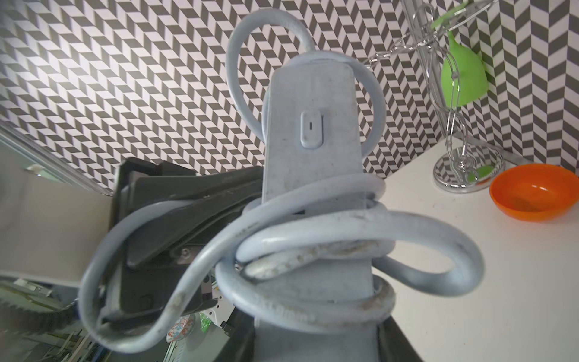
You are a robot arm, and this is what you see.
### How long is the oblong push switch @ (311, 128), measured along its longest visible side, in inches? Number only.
0.7

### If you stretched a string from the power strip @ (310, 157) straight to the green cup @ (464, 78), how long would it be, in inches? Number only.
20.6

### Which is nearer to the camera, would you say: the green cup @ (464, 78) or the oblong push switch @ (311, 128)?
oblong push switch

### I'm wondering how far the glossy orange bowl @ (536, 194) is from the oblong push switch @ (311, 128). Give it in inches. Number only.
21.1

